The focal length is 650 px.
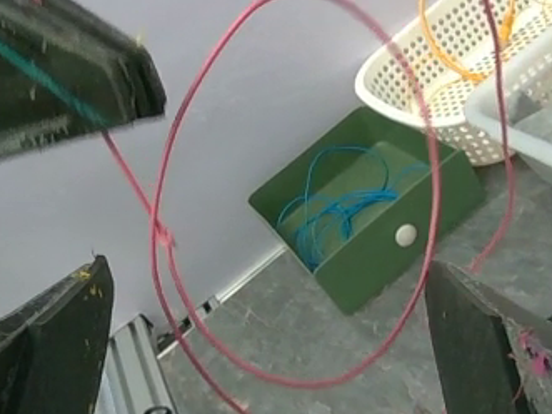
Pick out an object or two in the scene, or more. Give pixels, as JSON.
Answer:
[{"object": "pink cable", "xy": [434, 172]}]

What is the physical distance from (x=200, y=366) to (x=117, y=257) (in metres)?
0.178

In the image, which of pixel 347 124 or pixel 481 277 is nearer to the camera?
pixel 481 277

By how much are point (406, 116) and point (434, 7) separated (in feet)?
0.676

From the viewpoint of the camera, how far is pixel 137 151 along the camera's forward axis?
73.0 cm

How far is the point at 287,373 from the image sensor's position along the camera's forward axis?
618 mm

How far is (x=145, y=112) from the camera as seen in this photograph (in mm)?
120

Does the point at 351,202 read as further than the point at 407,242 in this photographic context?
Yes

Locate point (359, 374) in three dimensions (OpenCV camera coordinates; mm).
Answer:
(73, 146, 572)

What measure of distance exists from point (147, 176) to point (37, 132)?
63.0cm

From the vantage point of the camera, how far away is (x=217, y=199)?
793 millimetres

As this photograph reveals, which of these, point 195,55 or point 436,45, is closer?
point 195,55

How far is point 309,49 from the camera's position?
2.493 feet

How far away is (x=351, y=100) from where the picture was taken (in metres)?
0.808

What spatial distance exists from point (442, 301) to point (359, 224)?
1.884 feet

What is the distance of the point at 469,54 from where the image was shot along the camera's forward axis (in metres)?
0.815

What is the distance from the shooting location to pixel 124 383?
2.403 feet

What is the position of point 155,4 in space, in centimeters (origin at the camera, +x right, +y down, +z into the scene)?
(-12.5, -21.2, 67.4)
